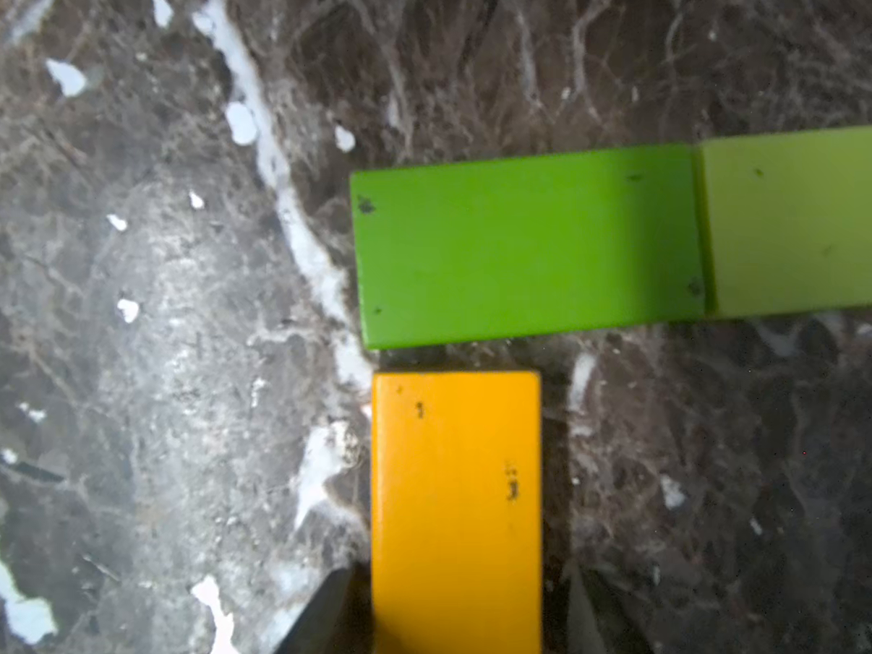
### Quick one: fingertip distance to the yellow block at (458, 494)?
0.025 m

